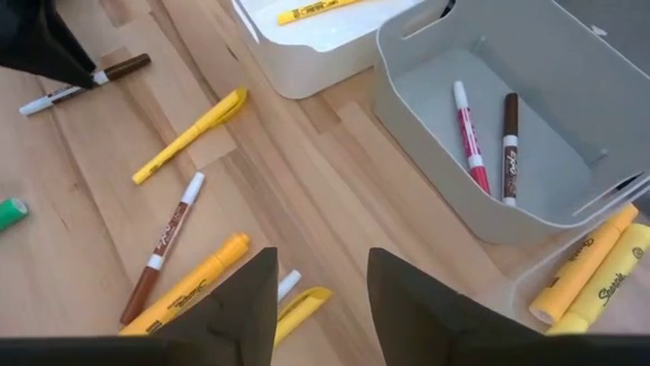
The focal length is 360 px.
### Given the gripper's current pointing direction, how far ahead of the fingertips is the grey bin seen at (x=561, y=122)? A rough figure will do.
I'd say 22 centimetres.

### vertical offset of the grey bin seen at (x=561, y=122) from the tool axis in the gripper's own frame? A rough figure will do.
1 centimetre up relative to the gripper axis.

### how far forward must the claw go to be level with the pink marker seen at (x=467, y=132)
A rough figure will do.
22 centimetres or so.

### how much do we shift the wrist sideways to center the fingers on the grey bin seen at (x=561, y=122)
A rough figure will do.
Around 23 centimetres to the right.

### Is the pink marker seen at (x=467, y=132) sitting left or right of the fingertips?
The answer is right.

